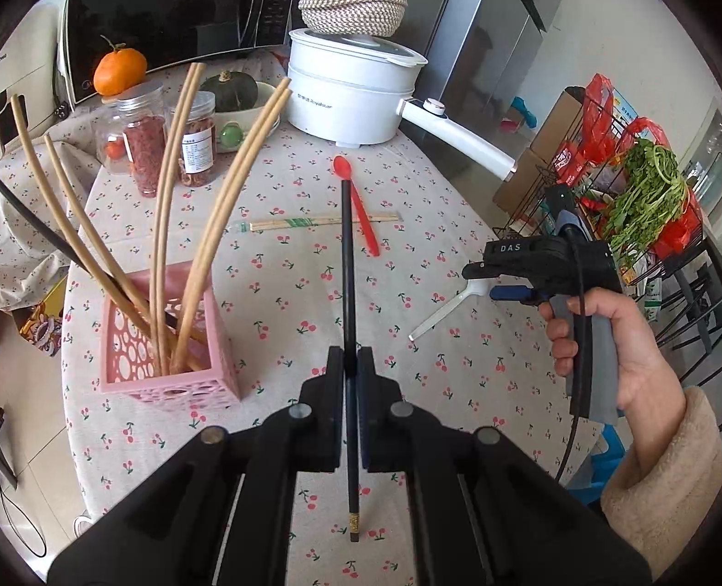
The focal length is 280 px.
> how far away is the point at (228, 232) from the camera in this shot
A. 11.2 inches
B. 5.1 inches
A.
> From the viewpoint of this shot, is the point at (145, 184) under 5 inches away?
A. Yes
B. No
B.
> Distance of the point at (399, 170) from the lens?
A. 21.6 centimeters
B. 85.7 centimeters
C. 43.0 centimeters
C.
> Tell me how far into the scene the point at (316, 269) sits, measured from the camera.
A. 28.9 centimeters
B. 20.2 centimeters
A.
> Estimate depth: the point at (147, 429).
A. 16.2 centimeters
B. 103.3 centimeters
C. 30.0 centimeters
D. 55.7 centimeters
A.
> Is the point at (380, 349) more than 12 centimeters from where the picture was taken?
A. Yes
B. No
A.
